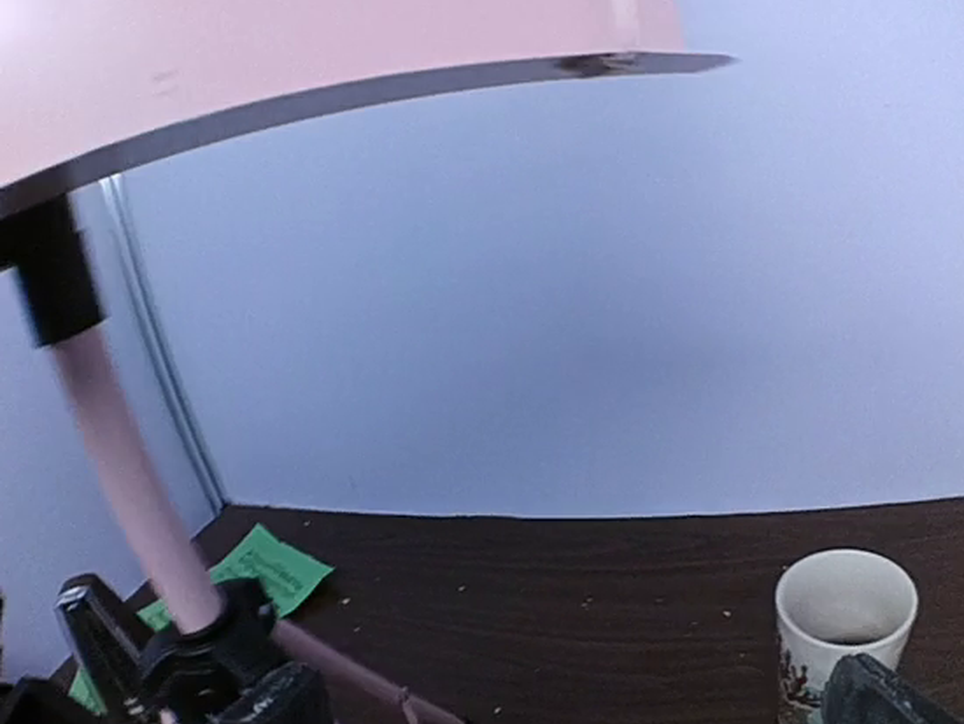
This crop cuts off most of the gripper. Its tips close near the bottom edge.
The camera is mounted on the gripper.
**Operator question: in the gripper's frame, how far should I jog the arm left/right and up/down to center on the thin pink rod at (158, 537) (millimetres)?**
Left: 140mm, down: 25mm.

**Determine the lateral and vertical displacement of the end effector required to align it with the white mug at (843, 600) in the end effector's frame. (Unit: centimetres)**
Right: 19cm, down: 20cm.

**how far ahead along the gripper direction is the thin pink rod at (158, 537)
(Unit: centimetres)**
Approximately 7cm.

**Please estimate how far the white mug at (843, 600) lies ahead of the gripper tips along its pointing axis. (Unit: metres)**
Approximately 0.22m.

